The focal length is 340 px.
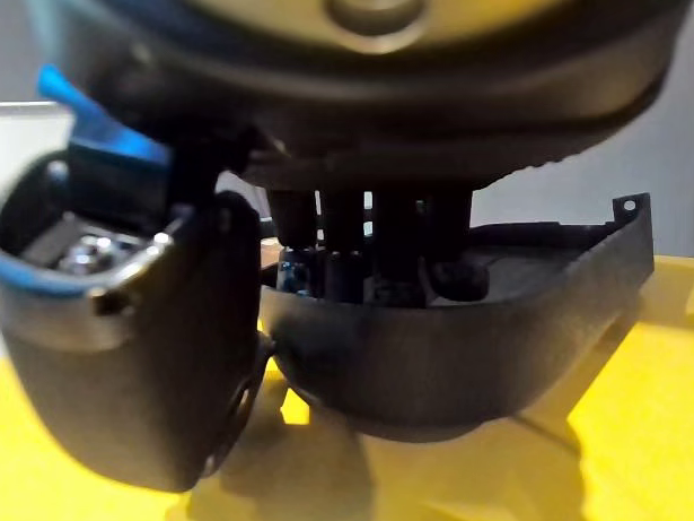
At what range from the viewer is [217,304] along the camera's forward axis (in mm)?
73

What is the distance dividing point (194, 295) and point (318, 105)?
4.3 cm

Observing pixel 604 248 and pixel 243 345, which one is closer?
pixel 243 345

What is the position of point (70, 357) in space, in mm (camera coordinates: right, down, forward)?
(-49, 17, 61)

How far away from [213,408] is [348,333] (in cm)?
3.8

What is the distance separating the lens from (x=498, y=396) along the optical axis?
94 millimetres

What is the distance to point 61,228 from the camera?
0.062 m

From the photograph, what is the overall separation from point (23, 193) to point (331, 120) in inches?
2.33

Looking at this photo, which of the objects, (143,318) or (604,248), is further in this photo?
(604,248)

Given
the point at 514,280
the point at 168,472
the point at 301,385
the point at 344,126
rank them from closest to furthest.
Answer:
the point at 344,126
the point at 168,472
the point at 301,385
the point at 514,280

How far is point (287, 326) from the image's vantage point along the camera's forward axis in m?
0.108

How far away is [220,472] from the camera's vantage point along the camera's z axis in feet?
0.390

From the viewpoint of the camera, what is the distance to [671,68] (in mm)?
460

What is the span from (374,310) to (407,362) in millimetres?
16

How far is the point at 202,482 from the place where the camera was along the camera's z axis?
116 mm

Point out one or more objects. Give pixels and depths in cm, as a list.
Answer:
- black plastic housing (436,365): 9.0 cm

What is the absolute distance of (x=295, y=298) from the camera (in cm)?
10.5

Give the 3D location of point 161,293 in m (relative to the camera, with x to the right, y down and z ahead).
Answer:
(-0.033, 0.006, 0.062)
